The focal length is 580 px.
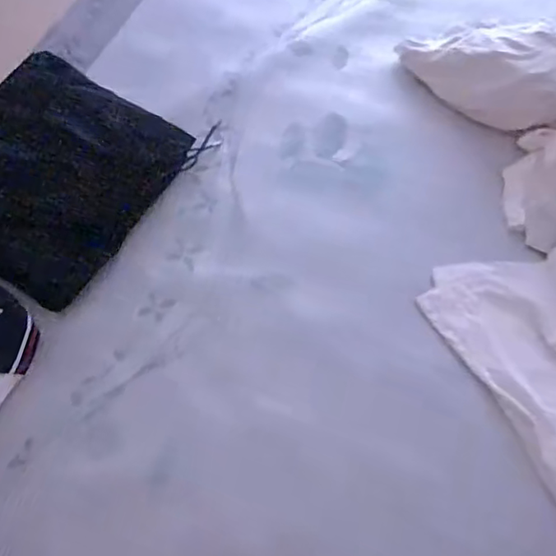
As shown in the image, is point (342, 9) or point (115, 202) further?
point (342, 9)

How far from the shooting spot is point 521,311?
774mm

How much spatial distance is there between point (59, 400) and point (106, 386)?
0.055 m

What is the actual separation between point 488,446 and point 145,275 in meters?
0.430

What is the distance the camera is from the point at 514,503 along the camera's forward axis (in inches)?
27.96

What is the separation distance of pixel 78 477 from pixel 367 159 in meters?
0.578

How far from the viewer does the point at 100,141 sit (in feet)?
2.512

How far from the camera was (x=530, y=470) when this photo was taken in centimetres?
70.9

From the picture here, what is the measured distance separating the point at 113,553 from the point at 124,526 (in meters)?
0.027

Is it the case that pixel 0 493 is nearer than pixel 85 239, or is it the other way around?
pixel 0 493

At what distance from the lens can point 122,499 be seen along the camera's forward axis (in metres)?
0.666

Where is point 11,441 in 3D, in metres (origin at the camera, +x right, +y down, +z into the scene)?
(-0.288, 0.177, 0.620)

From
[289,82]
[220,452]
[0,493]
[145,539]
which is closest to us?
[0,493]

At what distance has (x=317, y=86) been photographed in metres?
0.915

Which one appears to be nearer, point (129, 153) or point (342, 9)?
point (129, 153)

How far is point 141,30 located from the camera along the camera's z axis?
3.098 ft

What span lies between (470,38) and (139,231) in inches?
22.72

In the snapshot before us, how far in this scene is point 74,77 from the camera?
2.571 feet

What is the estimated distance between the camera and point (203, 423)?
2.412 feet

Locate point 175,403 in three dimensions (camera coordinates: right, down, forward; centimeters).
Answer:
(-12.6, 14.7, 71.7)

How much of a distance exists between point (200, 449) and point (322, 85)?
1.851ft

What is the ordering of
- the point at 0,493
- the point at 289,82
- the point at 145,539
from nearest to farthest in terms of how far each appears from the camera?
the point at 0,493, the point at 145,539, the point at 289,82

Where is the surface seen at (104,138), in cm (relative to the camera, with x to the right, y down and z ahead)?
(-24.3, -19.4, 76.9)
